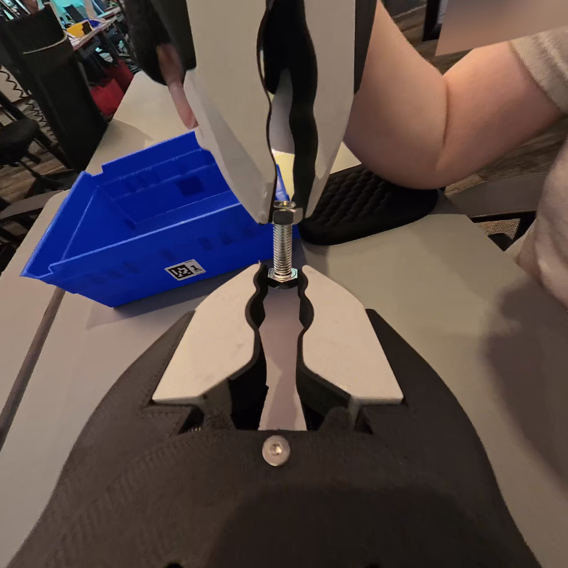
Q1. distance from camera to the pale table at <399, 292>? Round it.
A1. 25 cm.

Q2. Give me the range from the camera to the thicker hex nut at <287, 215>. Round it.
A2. 11 cm.

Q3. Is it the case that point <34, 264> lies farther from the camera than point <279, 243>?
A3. Yes.

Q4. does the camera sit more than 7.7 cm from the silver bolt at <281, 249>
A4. Yes.

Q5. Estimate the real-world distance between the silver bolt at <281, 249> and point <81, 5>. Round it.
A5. 712 cm.

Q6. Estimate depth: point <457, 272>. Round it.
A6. 25 cm.

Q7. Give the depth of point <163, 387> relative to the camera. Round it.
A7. 7 cm.

